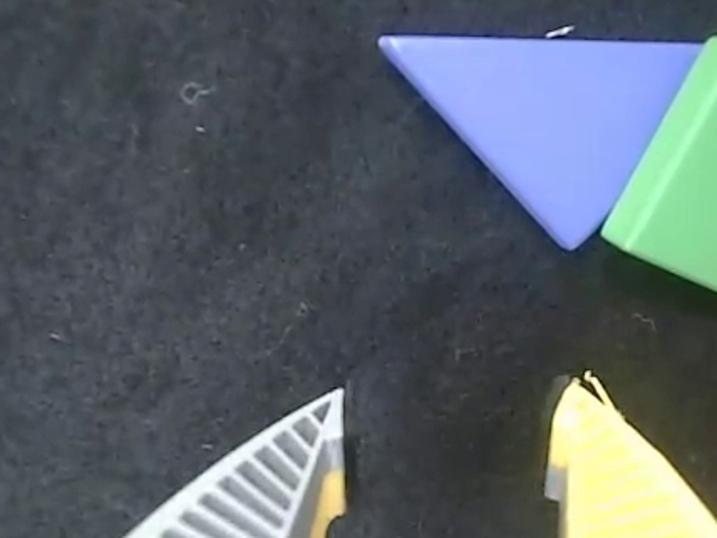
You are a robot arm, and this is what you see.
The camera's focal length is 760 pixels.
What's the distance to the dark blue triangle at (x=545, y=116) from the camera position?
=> About 0.125 m.
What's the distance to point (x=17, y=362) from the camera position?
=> About 0.144 m.
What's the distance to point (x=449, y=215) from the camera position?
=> About 0.136 m.
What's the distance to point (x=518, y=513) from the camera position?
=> About 0.145 m.
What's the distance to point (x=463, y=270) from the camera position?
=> About 0.138 m.
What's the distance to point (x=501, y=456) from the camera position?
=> About 0.143 m.
